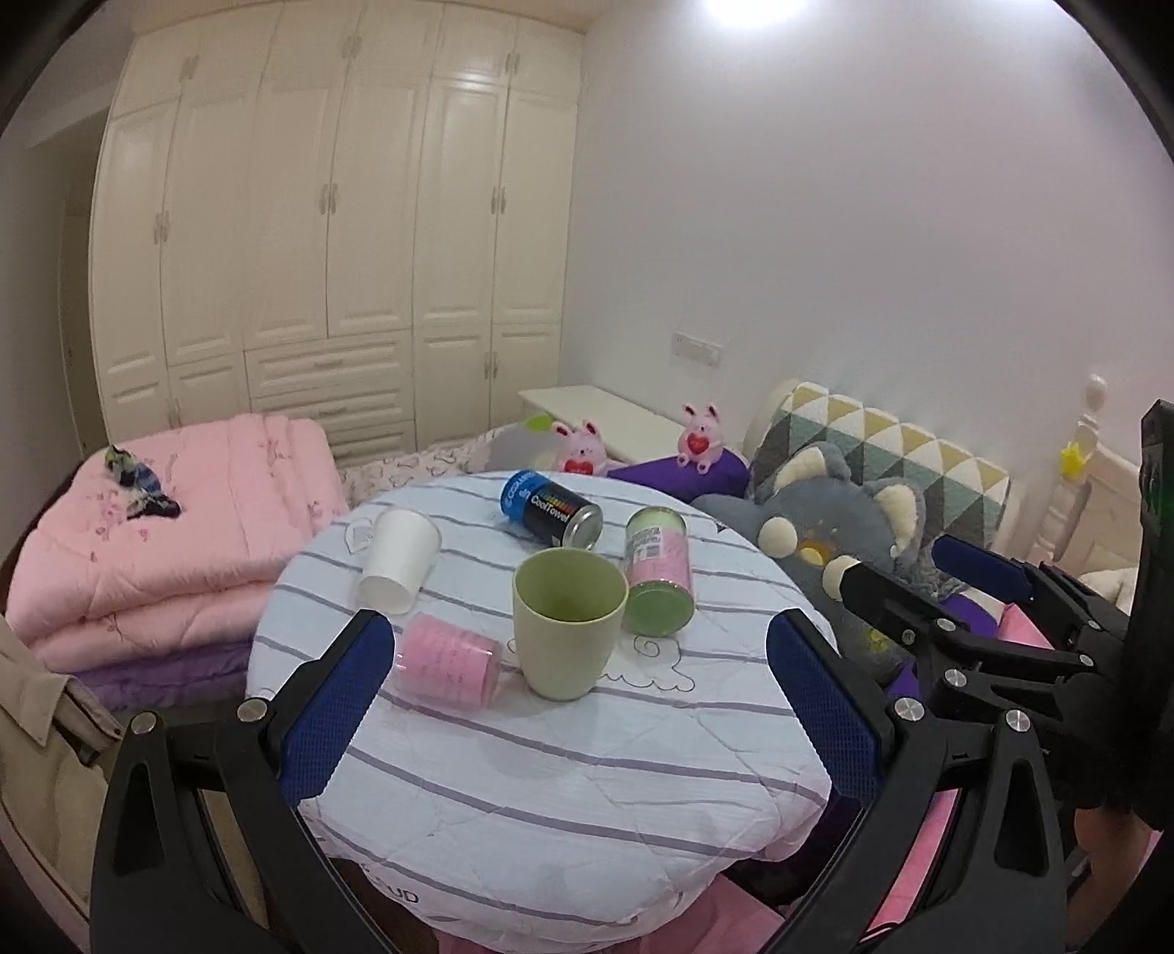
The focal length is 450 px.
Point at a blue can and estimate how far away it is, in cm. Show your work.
Location: (552, 511)
Edge pixels: (504, 486), (598, 539)
Span in the image = √((598 - 504)² + (539 - 486)²) = 108 px
Actual span ≈ 12.5 cm
Distance = focal length × actual span / span in the image = 450 × 12.5 / 108 = 52.1 cm
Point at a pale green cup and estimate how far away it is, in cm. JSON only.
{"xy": [569, 594], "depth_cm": 34.5}
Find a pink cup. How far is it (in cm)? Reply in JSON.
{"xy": [446, 664], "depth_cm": 28.6}
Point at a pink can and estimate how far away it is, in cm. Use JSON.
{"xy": [658, 571], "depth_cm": 38.0}
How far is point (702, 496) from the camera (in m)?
1.025
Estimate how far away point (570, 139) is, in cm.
182.9
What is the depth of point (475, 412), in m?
2.243
